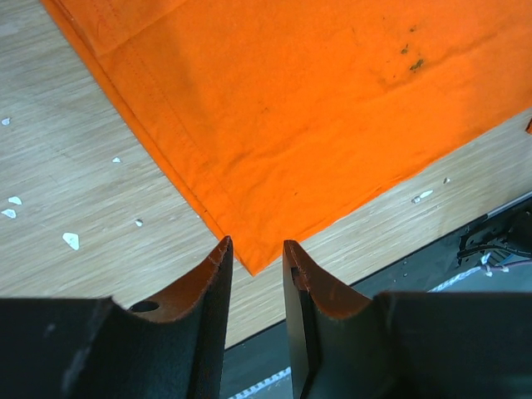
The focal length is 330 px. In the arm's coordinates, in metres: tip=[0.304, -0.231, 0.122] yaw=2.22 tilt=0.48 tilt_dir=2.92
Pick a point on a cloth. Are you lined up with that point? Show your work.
Cloth: at (285, 111)
Where the gripper would land: (204, 151)
Error right in the picture ≈ 0.062 m
Error up in the picture ≈ 0.022 m
Picture right, in the arm's axes = (cos(yaw), sin(yaw)) = (cos(2.22), sin(2.22)) = (-0.605, 0.797)
Picture up, in the arm's axes = (-sin(yaw), cos(yaw)) = (-0.797, -0.605)
Move = error right × picture right + error up × picture up = 0.062 × (-0.605, 0.797) + 0.022 × (-0.797, -0.605) = (-0.055, 0.036) m
Goal = tip + move = (0.304, -0.231) + (-0.055, 0.036) = (0.249, -0.195) m
Distance to move = √((-0.055)² + 0.036²) = 0.066 m
Lined up (within 0.02 m)? 0.066 ≥ 0.02, so no
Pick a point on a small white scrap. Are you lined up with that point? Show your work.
Small white scrap: at (71, 238)
Where the gripper would land: (204, 151)
Error right in the picture ≈ -0.101 m
Error up in the picture ≈ -0.052 m
Picture right, in the arm's axes = (cos(yaw), sin(yaw)) = (cos(2.22), sin(2.22)) = (-0.605, 0.797)
Picture up, in the arm's axes = (-sin(yaw), cos(yaw)) = (-0.797, -0.605)
Move = error right × picture right + error up × picture up = -0.101 × (-0.605, 0.797) + (-0.052) × (-0.797, -0.605) = (0.103, -0.049) m
Goal = tip + move = (0.304, -0.231) + (0.103, -0.049) = (0.407, -0.280) m
Distance to move = √(0.103² + (-0.049)²) = 0.114 m
Lined up (within 0.02 m)? 0.114 ≥ 0.02, so no
